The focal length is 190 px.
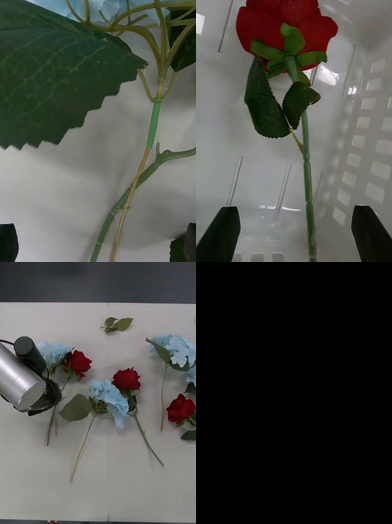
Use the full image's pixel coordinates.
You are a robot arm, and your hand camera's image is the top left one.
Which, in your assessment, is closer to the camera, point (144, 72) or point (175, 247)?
point (144, 72)

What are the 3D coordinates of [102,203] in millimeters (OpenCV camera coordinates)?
(4, 64, 164)

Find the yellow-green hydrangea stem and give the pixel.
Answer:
(153, 123)

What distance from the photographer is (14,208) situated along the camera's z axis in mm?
165

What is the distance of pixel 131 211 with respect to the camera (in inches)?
6.54

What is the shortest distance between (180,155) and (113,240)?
0.329 ft

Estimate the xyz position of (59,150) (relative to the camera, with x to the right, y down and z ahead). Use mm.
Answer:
(-31, 16, 153)

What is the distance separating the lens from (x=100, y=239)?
0.172m

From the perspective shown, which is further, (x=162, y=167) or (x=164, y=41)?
(x=162, y=167)

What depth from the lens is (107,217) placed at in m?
0.166

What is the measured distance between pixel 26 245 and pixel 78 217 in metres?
0.058

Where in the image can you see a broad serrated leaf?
[45, 72]

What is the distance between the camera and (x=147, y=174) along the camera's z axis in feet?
0.517

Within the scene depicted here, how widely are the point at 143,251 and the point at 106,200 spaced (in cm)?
6.7

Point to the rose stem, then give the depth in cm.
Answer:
[180, 154], 15.4 cm

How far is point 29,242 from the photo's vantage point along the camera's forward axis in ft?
0.570

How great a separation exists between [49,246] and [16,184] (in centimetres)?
6.9

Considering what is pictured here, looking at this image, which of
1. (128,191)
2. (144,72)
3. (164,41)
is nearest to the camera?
(164,41)

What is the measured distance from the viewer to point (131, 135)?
5.92 inches

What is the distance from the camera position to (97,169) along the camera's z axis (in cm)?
15.7
